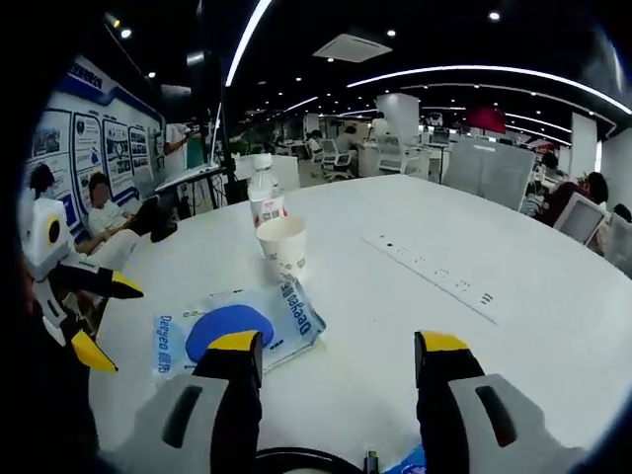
### Which is farther from the spot the photo was taken from, the point at (449, 353) or the point at (472, 292)?
The point at (472, 292).

### Tell me the distance from the camera to the point at (444, 294).
Approx. 266 mm.

### farther from camera: the point at (240, 251) than the point at (270, 124)? Return a boolean.
False

### Along the viewing direction, how far away is the point at (195, 290)?
Approx. 283 mm.

### Measure how far the point at (449, 353) and the point at (331, 204) are from each other.
Approx. 563 mm.

### Estimate how far from the lens the point at (331, 204) is.
Approx. 610 mm.

### What's the length of the vector from the point at (444, 294) to the point at (472, 292)?
Approx. 49 mm.

